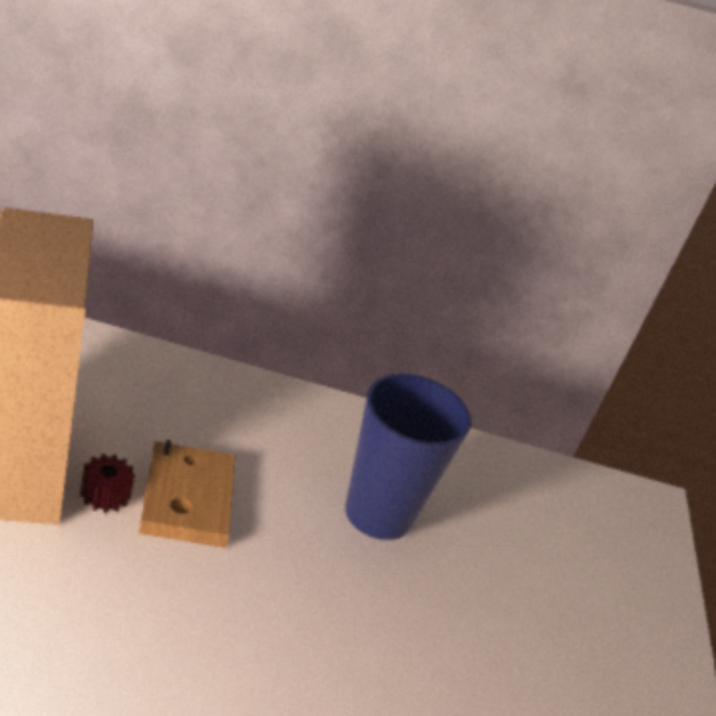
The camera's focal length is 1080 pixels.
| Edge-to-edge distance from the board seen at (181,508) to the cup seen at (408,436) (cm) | 8.7 |
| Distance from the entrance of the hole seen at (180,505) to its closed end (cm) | 1.0 |
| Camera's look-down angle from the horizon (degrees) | 36 |
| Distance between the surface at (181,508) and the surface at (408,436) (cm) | 17.9 |
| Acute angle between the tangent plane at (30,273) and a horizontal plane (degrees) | 0 |
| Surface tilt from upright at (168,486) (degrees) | 90 |
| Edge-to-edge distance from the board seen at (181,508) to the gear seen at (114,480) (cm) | 1.0 |
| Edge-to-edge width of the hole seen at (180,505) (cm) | 1.6 |
